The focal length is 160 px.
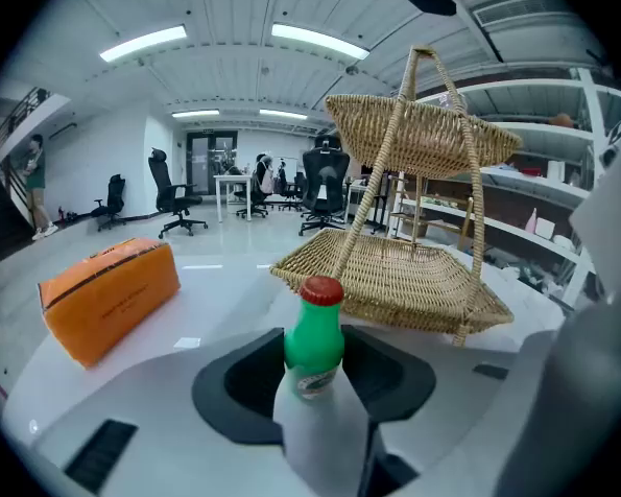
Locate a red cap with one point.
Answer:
(321, 289)

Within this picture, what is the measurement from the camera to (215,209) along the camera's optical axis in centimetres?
359.3

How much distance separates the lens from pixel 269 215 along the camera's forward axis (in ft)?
10.453

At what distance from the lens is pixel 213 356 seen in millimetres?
107

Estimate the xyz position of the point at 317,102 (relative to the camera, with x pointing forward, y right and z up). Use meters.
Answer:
(3.084, 0.186, 3.630)

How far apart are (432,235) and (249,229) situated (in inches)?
97.60

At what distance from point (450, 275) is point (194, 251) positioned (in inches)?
68.15

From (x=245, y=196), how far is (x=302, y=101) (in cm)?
288.9

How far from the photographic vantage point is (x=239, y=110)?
3.241 m

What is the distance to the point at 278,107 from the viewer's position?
3.203m

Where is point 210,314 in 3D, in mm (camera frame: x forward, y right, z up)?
(151, -111, -74)

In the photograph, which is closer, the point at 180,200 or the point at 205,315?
the point at 205,315

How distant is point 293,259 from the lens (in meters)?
0.197

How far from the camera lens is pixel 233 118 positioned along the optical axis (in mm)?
3376

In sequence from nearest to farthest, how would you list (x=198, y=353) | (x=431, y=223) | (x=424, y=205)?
(x=198, y=353)
(x=431, y=223)
(x=424, y=205)

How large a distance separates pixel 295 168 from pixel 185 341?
529.5cm

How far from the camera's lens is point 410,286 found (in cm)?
20.1

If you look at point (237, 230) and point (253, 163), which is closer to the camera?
point (237, 230)
